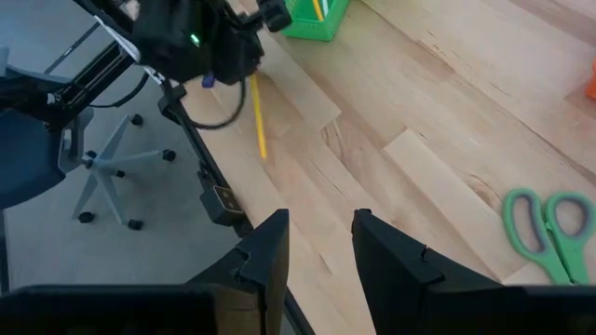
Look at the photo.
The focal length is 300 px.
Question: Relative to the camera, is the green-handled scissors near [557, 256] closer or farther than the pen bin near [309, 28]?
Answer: closer

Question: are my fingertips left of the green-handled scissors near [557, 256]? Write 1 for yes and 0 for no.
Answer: 1

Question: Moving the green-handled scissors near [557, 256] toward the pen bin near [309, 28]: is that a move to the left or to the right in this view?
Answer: left

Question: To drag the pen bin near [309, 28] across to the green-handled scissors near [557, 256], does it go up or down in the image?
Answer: down

